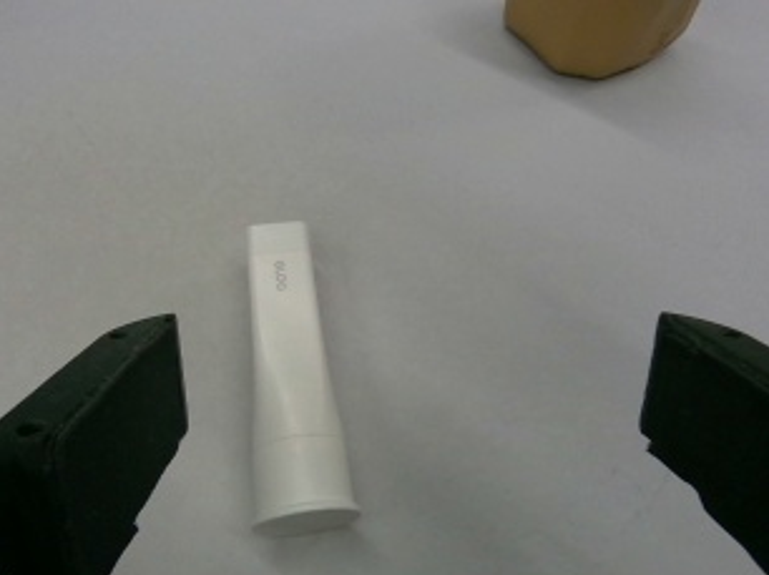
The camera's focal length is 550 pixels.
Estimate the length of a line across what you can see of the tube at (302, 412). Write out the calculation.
Real size ≈ 8.8 cm
Edges: (295, 221), (307, 530)
Apparent size = √((307 - 295)² + (530 - 221)²) = 309 px
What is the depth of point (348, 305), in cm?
17.7
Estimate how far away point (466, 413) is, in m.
0.161
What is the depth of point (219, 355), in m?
0.166
